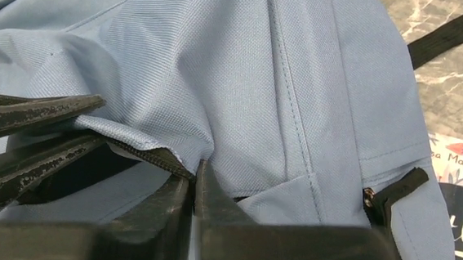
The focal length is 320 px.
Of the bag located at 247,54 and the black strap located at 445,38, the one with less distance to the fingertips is the bag.
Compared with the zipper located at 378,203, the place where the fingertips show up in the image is higher.
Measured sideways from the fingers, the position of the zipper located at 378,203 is 11 centimetres to the right.
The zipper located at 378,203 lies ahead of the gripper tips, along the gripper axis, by 1 centimetre.
